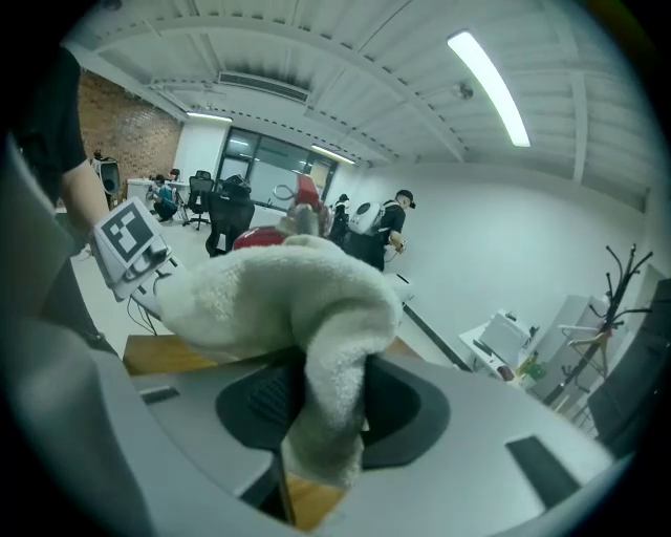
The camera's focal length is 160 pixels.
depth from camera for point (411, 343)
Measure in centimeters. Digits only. 190.0
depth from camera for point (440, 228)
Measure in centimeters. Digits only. 215.5
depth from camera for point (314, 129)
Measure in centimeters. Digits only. 316.0
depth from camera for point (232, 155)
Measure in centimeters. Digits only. 345.9
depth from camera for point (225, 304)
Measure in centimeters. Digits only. 7.0
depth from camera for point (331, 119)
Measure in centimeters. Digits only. 260.0
